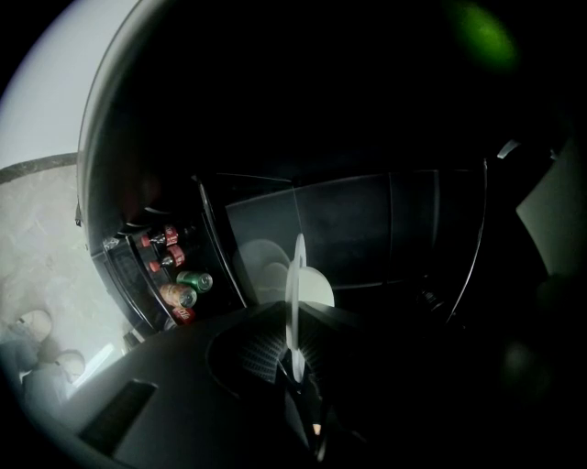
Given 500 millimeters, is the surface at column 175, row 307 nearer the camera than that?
yes

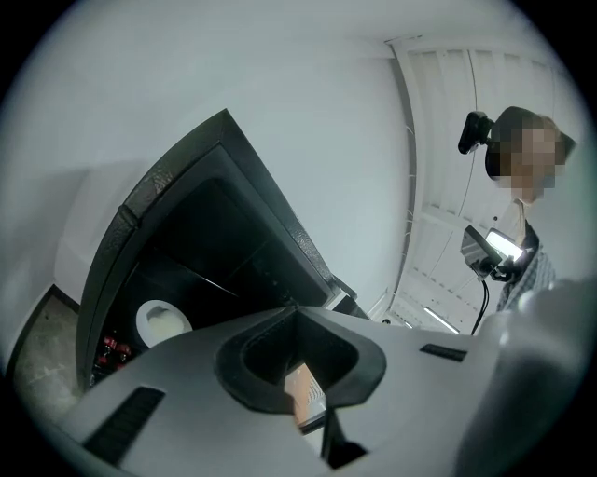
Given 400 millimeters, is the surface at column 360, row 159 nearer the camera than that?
no

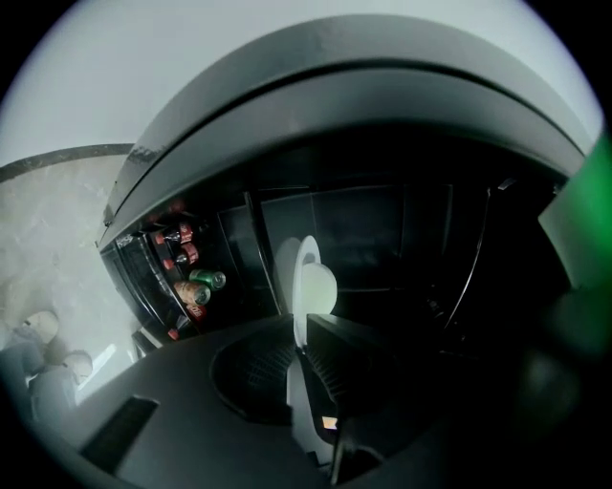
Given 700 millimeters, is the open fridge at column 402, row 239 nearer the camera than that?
yes

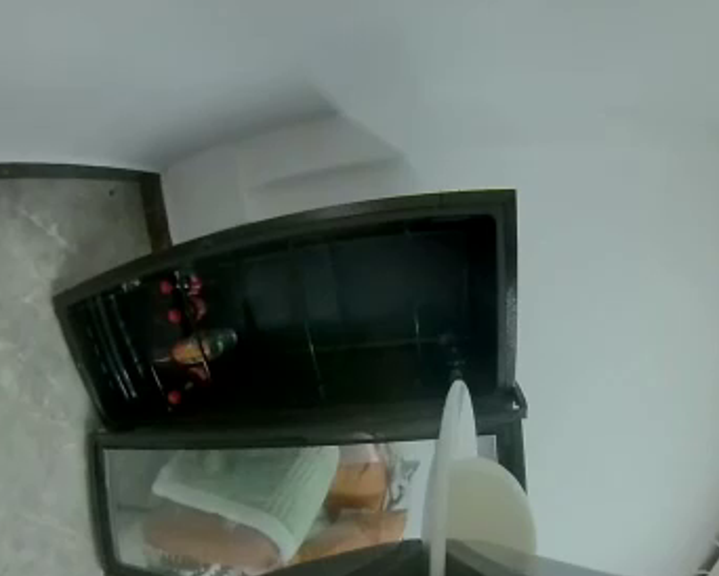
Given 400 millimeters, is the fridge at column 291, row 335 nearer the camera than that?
no

